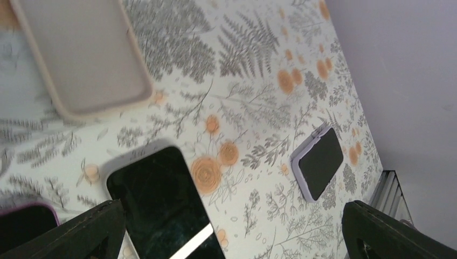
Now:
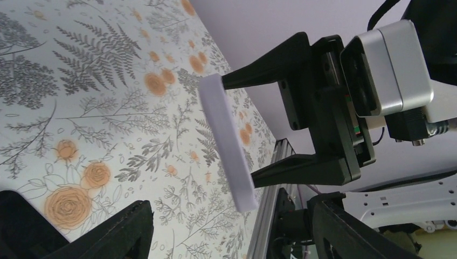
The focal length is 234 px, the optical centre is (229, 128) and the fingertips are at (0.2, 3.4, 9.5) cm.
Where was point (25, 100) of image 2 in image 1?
[194, 74]
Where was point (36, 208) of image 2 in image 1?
[188, 167]
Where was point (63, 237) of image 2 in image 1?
[200, 199]
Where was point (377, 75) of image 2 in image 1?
out of view
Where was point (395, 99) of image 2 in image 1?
out of view
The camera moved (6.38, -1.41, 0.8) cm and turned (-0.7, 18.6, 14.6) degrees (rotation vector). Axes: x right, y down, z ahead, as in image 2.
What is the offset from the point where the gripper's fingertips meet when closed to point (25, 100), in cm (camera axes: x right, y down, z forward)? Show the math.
Same point in image 1: (194, 74)
Lens distortion: small
Without the rotation = (194, 74) rotated by (0.7, -18.6, -14.6) degrees = (95, 87)
Parallax in x = 95 - 25 = 70 px
Pixels from centre = 95 - 229 = -134 px
Depth = (focal length * move right - pixels from centre * move ahead) / parallax = (234 * 6.38 - (-134) * 0.8) / 70 = (1492.92 - (-107.2)) / 70 = 1600.12 / 70 = 22.9 cm
Right of the camera ≈ -20.2 cm
Down from the camera ≈ -2.8 cm
Offset = (right, down, depth) - fingertips = (-20.2, -2.8, 22.9) - (0.2, 3.4, 9.5) = (-20.4, -6.2, 13.4) cm
Would closing now pinch that exact spot? no
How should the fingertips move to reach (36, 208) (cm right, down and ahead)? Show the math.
Same point in image 1: (188, 167)
Lens distortion: small
Without the rotation = (188, 167) rotated by (0.7, -18.6, -14.6) degrees = (116, 189)
Parallax in x = 116 - 36 = 80 px
Pixels from centre = 116 - 229 = -113 px
Depth = (focal length * move right - pixels from centre * move ahead) / parallax = (234 * 6.38 - (-113) * 0.8) / 80 = (1492.92 - (-90.4)) / 80 = 1583.32 / 80 = 19.8 cm
Right of the camera ≈ -16.6 cm
Down from the camera ≈ 6.8 cm
Offset = (right, down, depth) - fingertips = (-16.6, 6.8, 19.8) - (0.2, 3.4, 9.5) = (-16.8, 3.4, 10.3) cm
Would closing now pinch that exact spot? no
